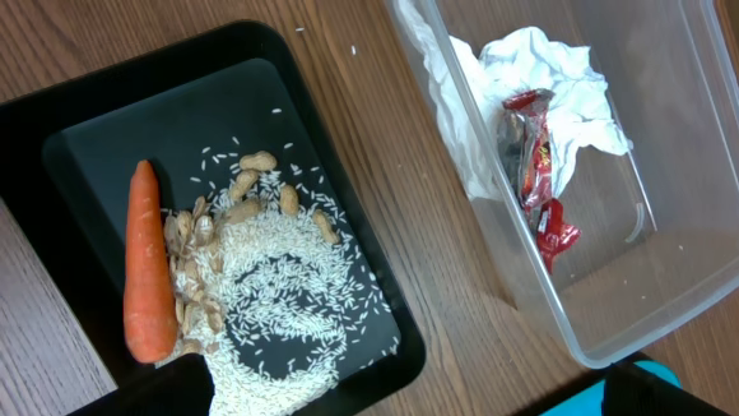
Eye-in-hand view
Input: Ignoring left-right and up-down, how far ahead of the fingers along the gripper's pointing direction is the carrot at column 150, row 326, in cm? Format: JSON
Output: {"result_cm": 14.2}
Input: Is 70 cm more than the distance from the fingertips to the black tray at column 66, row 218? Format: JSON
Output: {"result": true}
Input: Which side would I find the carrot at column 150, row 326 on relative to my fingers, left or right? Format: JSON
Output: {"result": "left"}
